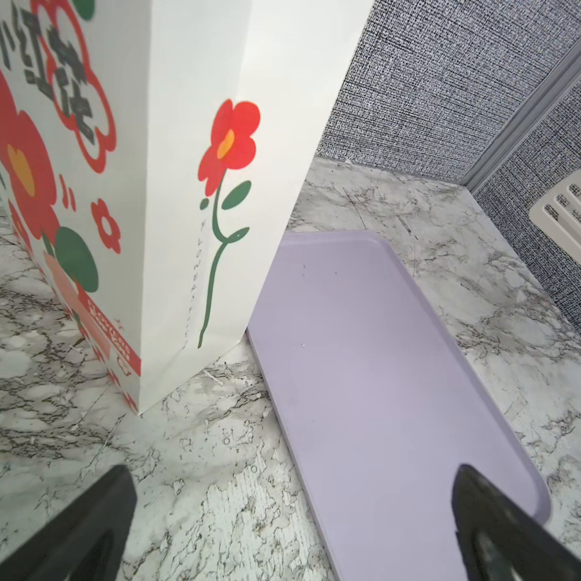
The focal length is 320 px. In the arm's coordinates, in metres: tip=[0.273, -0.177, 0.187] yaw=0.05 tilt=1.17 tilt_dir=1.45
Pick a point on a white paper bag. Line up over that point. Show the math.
White paper bag: at (155, 112)
Spot straight below the gripper: (191, 540)
Offset right in the image: about -0.058 m
Offset up in the image: about 0.077 m
Image right, in the arm's axes = (cos(yaw), sin(yaw)) = (cos(0.05), sin(0.05)) = (0.999, 0.050)
Image up, in the arm's axes = (-sin(yaw), cos(yaw)) = (-0.050, 0.999)
Move = offset right * image right + offset up * image up = -0.058 * (0.999, 0.050) + 0.077 * (-0.050, 0.999) = (-0.062, 0.074) m
Target = tip + move = (0.273, -0.177) + (-0.062, 0.074) = (0.211, -0.103) m
Distance to move = sqrt((-0.062)^2 + 0.074^2) = 0.097 m
Lined up already (within 0.02 m)? 0.097 >= 0.02, so no
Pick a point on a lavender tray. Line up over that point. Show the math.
Lavender tray: at (387, 412)
Spot straight below the gripper: (191, 540)
Offset right in the image: about 0.181 m
Offset up in the image: about 0.104 m
Image right, in the arm's axes = (cos(yaw), sin(yaw)) = (cos(0.05), sin(0.05)) = (0.999, 0.050)
Image up, in the arm's axes = (-sin(yaw), cos(yaw)) = (-0.050, 0.999)
Move = offset right * image right + offset up * image up = 0.181 * (0.999, 0.050) + 0.104 * (-0.050, 0.999) = (0.176, 0.113) m
Target = tip + move = (0.273, -0.177) + (0.176, 0.113) = (0.449, -0.064) m
Distance to move = sqrt(0.176^2 + 0.113^2) = 0.209 m
Lined up already (within 0.02 m)? 0.209 >= 0.02, so no
